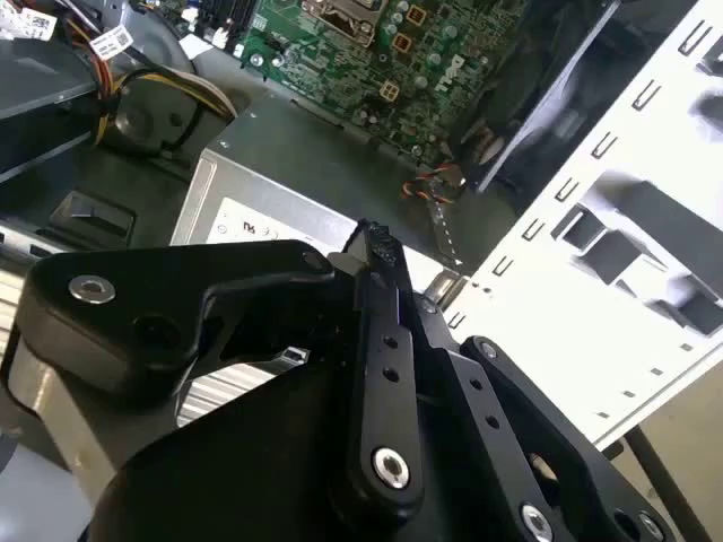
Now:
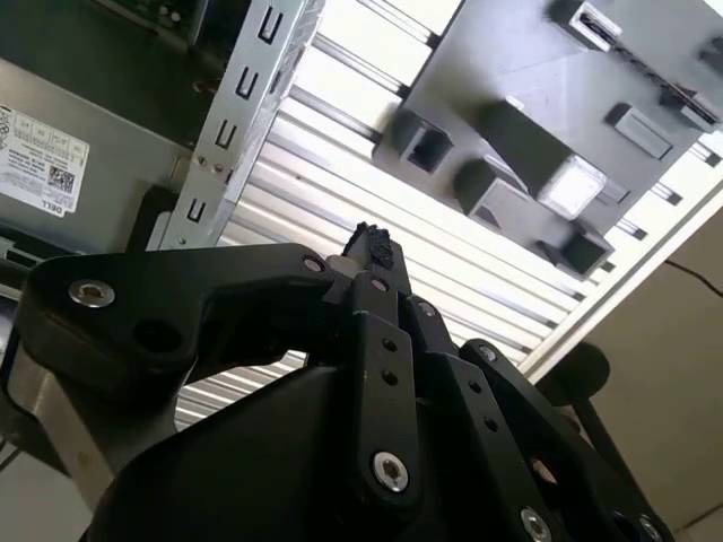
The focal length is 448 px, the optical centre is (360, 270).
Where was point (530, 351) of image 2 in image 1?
[632, 395]
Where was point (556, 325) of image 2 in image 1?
[660, 372]
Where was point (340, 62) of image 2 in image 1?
hidden
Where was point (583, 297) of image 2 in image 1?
[691, 348]
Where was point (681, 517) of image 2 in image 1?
out of view
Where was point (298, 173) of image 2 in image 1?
hidden
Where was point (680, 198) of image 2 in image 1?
out of view
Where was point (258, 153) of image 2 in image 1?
hidden
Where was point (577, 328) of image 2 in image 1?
[684, 374]
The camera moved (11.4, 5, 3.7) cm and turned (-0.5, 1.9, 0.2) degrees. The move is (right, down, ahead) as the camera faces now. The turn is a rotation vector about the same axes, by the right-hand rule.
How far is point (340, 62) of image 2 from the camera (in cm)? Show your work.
Match in image 1: hidden, so can't triangulate
Depth by eye ≈ 31.9 cm
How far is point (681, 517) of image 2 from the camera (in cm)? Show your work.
Match in image 1: out of view, so can't triangulate
Depth by eye ≈ 225.4 cm
